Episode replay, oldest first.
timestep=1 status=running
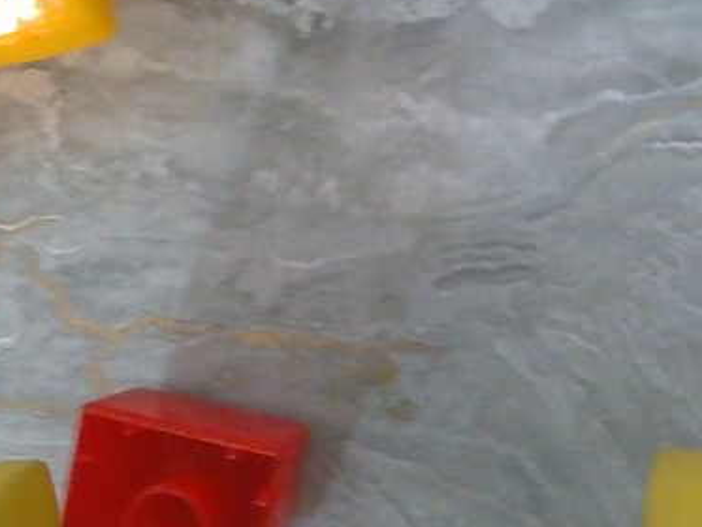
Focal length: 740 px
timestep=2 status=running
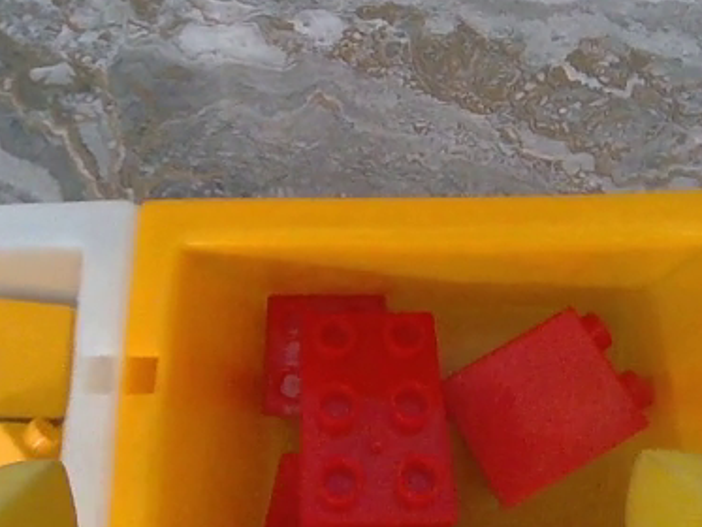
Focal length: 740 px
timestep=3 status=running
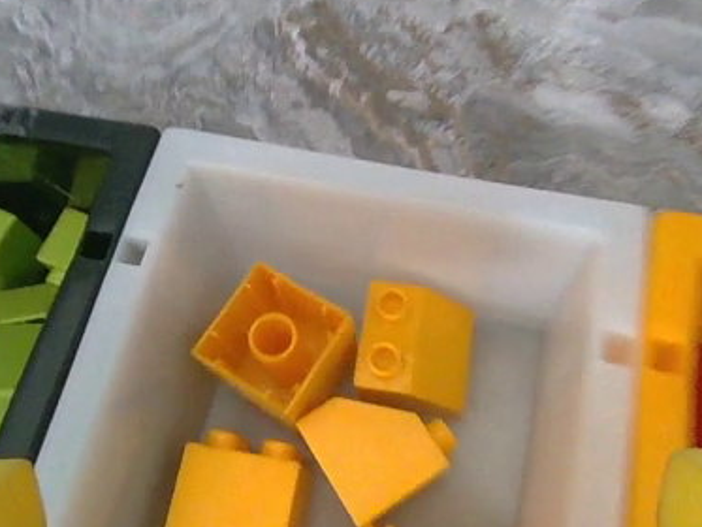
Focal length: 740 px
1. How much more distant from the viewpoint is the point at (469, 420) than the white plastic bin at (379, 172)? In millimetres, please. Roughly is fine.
52 mm.
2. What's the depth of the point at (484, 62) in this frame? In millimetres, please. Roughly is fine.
279 mm.
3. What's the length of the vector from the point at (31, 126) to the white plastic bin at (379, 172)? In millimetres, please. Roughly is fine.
93 mm.
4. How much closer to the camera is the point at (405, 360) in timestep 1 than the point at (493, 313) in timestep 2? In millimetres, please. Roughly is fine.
64 mm.
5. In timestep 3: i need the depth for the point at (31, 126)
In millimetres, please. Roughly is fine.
189 mm.
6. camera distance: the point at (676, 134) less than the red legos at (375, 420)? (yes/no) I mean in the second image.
No.
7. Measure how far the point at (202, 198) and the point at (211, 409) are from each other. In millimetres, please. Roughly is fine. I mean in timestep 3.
79 mm.
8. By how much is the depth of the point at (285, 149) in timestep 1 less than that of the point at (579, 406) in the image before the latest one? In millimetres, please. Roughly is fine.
40 mm.
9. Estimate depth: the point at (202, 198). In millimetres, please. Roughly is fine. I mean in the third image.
189 mm.
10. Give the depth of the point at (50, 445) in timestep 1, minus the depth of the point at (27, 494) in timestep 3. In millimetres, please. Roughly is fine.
42 mm.
